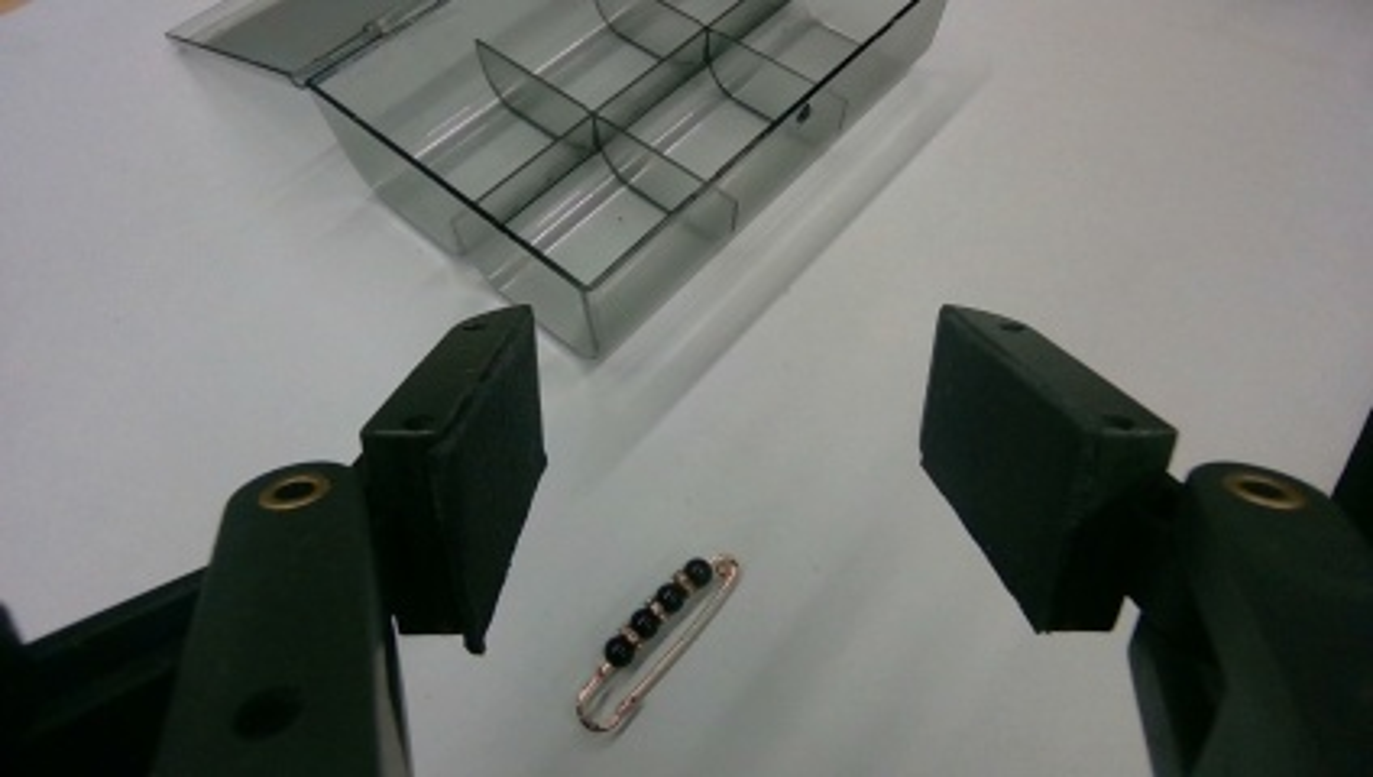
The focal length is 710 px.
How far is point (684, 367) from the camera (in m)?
0.22
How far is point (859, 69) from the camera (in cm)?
22.7
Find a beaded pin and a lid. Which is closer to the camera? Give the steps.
Beaded pin: pixel (704, 571), depth ≈ 18.4 cm
Lid: pixel (293, 37), depth ≈ 29.0 cm
Compare the depths: 18.4 < 29.0
Closer: beaded pin
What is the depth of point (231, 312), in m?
0.23
